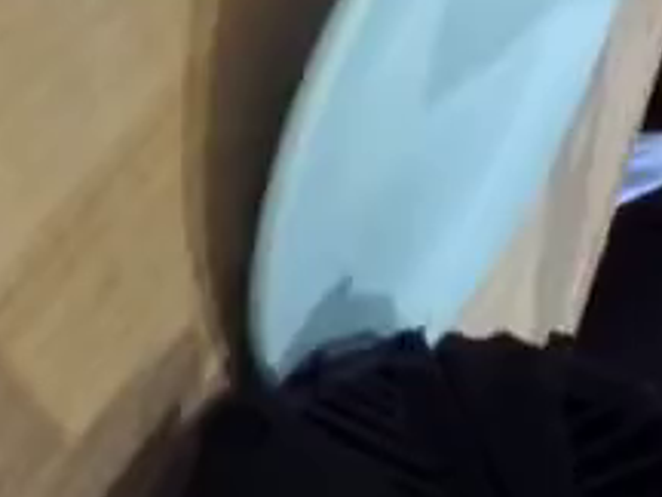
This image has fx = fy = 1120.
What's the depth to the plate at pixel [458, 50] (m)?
0.187 m.

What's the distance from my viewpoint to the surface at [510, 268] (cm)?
38.1 cm.

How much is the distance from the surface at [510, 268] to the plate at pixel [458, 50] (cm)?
20.1 cm.

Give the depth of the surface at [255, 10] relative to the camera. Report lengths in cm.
15.5 cm.

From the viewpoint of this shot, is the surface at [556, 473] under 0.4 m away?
Yes.

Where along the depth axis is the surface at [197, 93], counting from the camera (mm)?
143 mm.

